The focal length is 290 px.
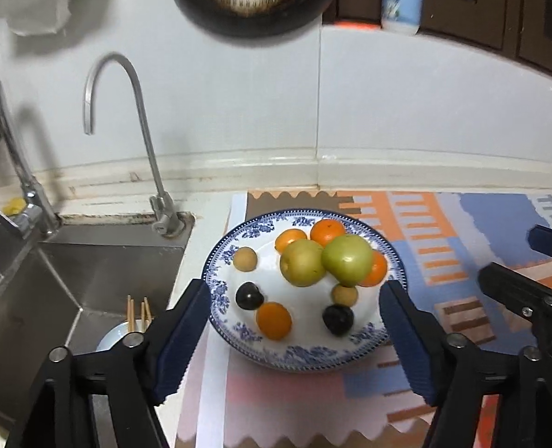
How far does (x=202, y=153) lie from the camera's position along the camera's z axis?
0.43 metres

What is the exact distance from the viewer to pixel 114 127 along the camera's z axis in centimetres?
39.2

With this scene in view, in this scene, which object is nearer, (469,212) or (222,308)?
(222,308)

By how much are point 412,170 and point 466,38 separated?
10.74 inches

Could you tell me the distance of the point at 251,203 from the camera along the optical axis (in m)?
0.41

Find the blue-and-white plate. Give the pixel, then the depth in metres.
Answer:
(224, 265), 0.310 metres

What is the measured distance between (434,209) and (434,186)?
0.08m

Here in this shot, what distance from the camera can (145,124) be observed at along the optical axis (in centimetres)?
29.7

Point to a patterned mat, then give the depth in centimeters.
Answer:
(437, 229), 35.2 centimeters

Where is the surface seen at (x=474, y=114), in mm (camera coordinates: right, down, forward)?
(329, -180, 363)

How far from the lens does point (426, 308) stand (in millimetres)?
259

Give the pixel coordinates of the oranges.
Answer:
(329, 230)

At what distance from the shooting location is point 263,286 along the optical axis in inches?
11.52

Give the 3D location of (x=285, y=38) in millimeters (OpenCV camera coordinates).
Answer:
(9, -241, 314)

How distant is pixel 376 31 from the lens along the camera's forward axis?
0.991ft

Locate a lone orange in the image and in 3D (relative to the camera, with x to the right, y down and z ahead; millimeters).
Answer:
(274, 320), at (-2, 84, 237)

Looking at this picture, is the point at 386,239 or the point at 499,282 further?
the point at 386,239

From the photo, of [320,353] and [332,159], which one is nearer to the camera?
[320,353]

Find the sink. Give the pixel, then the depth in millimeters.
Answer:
[66,279], 437 millimeters

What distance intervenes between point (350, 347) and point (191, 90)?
1.229 feet

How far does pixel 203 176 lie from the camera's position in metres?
0.43

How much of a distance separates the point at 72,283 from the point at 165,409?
0.39 metres
